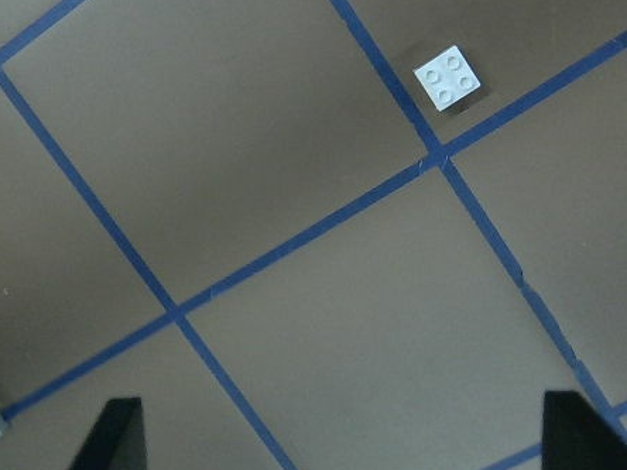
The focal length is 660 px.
Is the width of the white block at (446,78) above 2 cm?

yes

How far does the white block at (446,78) lie from the point of view of this shot (cm)? No need to be exact.

43 cm

